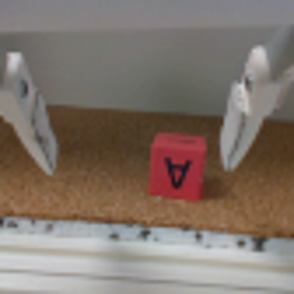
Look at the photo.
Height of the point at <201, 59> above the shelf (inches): 3
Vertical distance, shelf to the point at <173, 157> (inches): 1
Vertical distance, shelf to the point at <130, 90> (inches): 1
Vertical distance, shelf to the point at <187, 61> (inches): 3
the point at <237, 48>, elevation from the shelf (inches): 4
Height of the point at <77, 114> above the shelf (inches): 0
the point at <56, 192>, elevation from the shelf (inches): 0
